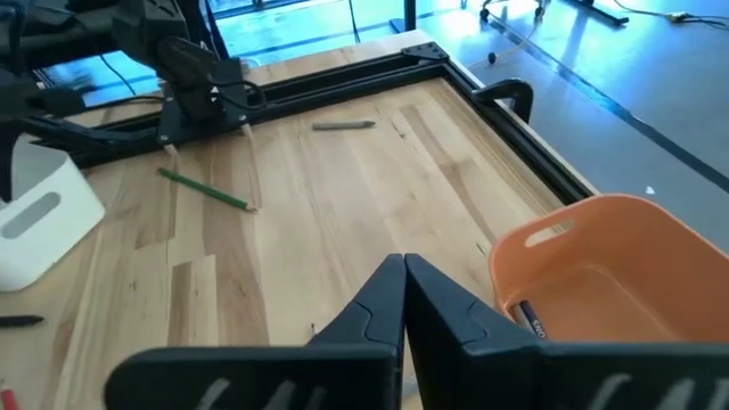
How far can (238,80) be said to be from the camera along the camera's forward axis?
22.14 inches

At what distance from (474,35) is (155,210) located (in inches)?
103.91

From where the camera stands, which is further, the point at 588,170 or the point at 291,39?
the point at 291,39

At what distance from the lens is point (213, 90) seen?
50.4 cm

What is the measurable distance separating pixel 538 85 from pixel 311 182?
2.053m

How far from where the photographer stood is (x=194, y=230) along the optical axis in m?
0.406

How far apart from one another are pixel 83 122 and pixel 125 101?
0.228 ft

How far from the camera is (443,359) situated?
0.216 feet

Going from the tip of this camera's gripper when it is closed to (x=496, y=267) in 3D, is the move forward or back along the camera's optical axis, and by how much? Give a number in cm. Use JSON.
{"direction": "forward", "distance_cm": 16.0}

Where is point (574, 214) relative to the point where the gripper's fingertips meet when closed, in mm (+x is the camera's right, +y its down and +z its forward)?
(148, -11, 178)

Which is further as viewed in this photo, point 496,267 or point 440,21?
point 440,21

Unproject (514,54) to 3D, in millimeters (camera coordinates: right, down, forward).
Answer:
(916, -970, 2360)

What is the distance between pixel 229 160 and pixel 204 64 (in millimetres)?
123

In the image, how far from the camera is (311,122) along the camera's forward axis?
526 mm

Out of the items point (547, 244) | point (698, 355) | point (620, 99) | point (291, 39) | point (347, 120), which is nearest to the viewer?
point (698, 355)

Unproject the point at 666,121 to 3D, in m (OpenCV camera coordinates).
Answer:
(1.442, -0.409, 1.785)

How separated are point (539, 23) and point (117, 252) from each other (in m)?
2.990

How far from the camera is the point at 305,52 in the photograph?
8.359ft

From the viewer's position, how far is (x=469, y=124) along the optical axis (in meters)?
0.491

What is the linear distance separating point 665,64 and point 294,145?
8.348ft

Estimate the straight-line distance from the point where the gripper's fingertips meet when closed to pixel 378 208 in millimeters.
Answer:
296

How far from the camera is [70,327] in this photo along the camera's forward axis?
338 mm

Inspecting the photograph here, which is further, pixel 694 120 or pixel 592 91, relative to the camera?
pixel 592 91

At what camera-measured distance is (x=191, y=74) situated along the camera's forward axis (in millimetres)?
464

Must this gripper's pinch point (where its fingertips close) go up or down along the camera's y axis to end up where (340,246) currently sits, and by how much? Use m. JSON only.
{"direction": "down", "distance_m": 0.023}

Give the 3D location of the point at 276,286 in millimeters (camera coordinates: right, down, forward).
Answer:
(-90, 77, 350)

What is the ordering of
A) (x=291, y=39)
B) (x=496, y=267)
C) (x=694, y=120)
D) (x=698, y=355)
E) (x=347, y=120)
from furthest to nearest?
(x=291, y=39) → (x=694, y=120) → (x=347, y=120) → (x=496, y=267) → (x=698, y=355)
